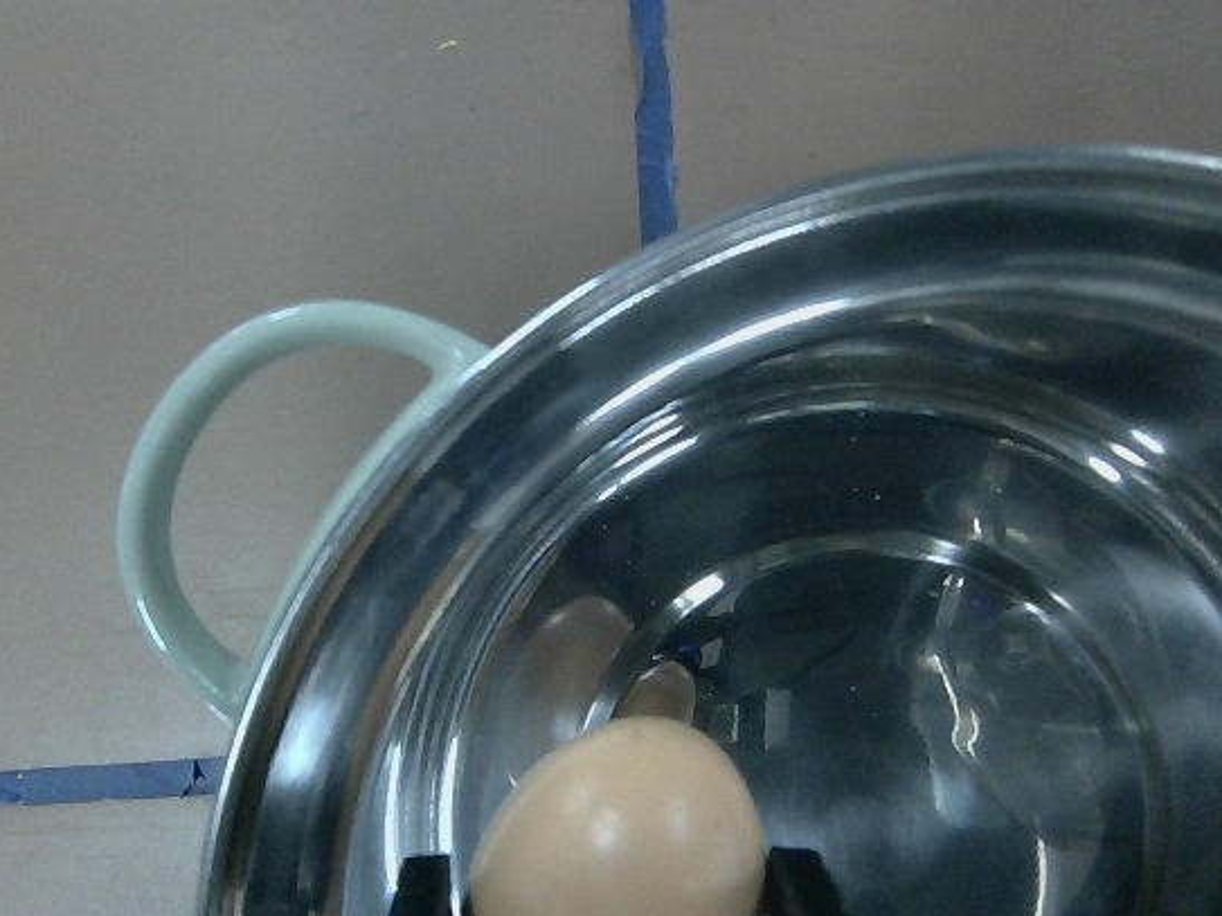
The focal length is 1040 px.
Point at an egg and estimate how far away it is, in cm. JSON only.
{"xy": [617, 872], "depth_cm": 14.2}
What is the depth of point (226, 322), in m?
0.286
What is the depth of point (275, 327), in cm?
16.8
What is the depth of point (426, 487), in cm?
15.5
